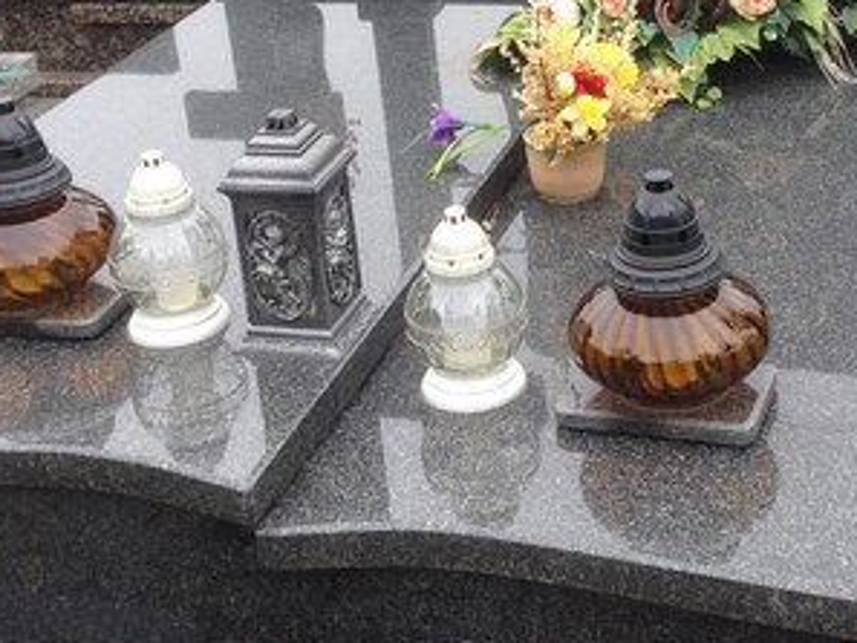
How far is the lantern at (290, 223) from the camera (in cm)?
232.0
